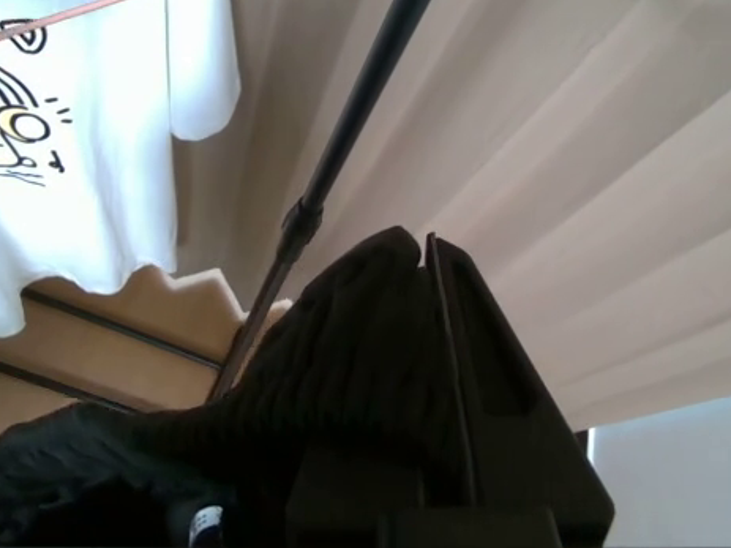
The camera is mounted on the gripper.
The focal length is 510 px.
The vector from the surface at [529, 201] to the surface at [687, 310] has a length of 0.369 meters.
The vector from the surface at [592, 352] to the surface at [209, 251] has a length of 0.894 meters.
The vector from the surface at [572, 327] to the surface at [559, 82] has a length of 0.572 meters.
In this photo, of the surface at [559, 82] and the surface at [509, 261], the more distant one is the surface at [509, 261].
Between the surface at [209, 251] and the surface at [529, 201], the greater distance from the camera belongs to the surface at [209, 251].
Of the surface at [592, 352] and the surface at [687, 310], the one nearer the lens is the surface at [687, 310].
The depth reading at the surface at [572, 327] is 1.020 meters.
